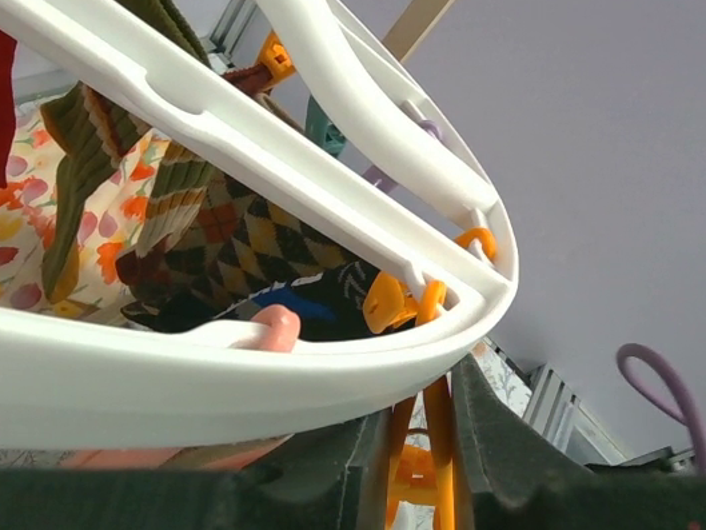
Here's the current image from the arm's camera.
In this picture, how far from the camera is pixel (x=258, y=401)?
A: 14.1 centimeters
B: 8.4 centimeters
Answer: B
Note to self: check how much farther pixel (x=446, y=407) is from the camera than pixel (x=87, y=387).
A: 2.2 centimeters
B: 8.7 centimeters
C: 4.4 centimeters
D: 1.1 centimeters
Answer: C
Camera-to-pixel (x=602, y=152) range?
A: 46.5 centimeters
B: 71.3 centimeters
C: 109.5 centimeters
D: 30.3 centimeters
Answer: B
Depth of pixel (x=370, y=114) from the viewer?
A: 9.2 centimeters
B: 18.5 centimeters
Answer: B
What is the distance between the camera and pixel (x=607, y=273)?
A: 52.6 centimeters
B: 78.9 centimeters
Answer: B
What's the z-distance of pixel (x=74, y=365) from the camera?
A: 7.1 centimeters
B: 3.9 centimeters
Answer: A
